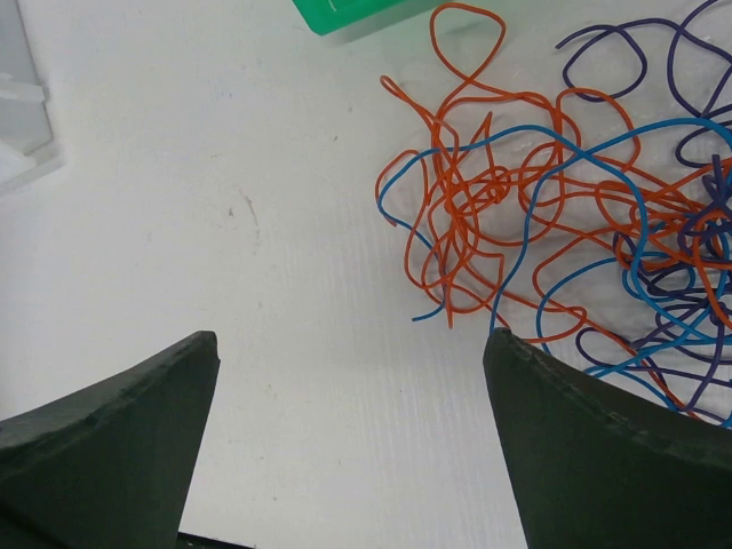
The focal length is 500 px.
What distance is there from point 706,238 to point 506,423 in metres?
0.115

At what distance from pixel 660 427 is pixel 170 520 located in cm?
10.1

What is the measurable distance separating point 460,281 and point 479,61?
0.105 m

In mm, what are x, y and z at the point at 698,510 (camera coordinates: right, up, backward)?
(39, -28, -58)

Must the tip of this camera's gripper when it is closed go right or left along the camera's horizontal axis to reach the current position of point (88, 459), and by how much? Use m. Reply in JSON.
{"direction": "left", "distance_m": 0.036}

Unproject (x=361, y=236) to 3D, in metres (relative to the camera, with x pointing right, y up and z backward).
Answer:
(-0.004, 0.021, -0.270)

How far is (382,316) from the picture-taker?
271 mm

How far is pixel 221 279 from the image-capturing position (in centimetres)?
31.9

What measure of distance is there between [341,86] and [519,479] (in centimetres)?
21.4

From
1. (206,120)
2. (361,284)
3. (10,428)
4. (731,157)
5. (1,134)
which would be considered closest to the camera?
(10,428)

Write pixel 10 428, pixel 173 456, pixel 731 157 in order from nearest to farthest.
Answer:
pixel 10 428 → pixel 173 456 → pixel 731 157

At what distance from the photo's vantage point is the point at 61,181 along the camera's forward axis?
37.5cm

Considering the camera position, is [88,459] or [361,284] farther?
[361,284]

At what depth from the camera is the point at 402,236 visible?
0.851 feet

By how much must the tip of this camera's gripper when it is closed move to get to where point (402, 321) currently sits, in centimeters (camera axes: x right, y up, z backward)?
(2.5, -0.7, -11.8)

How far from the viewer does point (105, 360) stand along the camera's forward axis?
385 mm

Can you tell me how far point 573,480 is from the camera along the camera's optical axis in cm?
9.0

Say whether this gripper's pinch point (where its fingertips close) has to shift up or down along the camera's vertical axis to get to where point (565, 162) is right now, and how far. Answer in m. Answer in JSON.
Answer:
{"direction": "up", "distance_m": 0.066}

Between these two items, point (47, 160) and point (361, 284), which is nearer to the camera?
point (361, 284)

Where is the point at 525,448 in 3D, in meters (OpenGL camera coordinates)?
(0.036, -0.040, -0.114)

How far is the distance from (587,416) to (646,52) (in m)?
0.179

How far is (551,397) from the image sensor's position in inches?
3.90

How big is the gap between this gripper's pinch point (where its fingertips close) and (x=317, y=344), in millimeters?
148

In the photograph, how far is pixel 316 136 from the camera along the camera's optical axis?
0.895 feet

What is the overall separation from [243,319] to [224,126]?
122mm

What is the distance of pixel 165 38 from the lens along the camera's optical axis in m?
0.309

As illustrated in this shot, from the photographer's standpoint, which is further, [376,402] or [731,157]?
[376,402]
